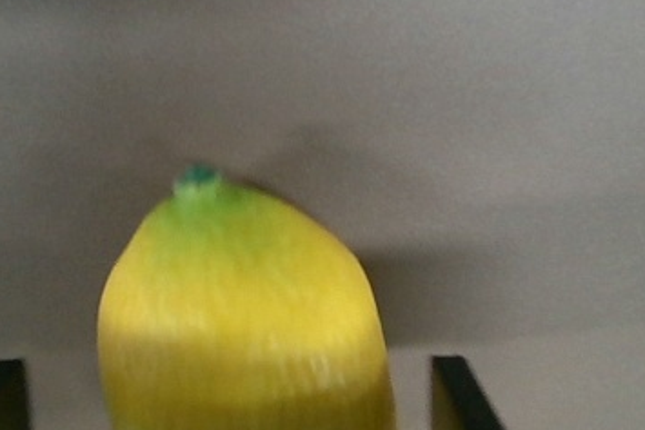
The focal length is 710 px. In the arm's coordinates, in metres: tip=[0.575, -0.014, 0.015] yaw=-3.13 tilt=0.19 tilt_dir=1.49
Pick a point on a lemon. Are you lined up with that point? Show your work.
Lemon: pixel (246, 369)
Going straight down, the gripper lands at: (230, 369)
Offset right in the image: about 0.005 m
Offset up in the image: about 0.024 m
Image right, in the arm's axes = (cos(yaw), sin(yaw)) = (cos(-3.13), sin(-3.13)) = (-1.000, -0.012)
Image up, in the arm's axes = (-sin(yaw), cos(yaw)) = (0.012, -1.000)
Move = offset right * image right + offset up * image up = 0.005 * (-1.000, -0.012) + 0.024 * (0.012, -1.000) = (-0.005, -0.024) m
Goal = tip + move = (0.575, -0.014) + (-0.005, -0.024) = (0.570, -0.038) m
Distance to move = sqrt((-0.005)^2 + (-0.024)^2) = 0.025 m
Lined up (within 0.02 m)? 0.025 >= 0.02, so no
